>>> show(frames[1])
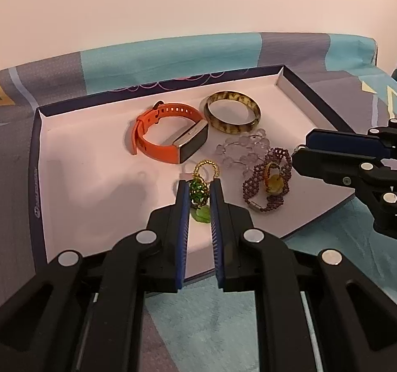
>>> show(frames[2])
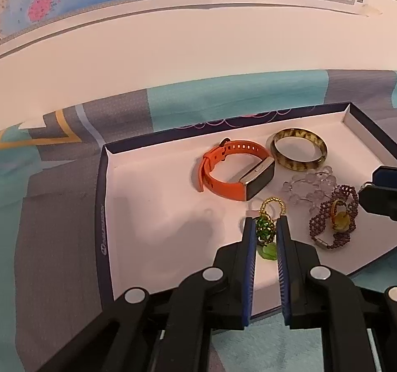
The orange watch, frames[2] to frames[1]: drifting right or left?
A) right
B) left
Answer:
B
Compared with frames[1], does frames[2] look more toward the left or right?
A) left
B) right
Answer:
A
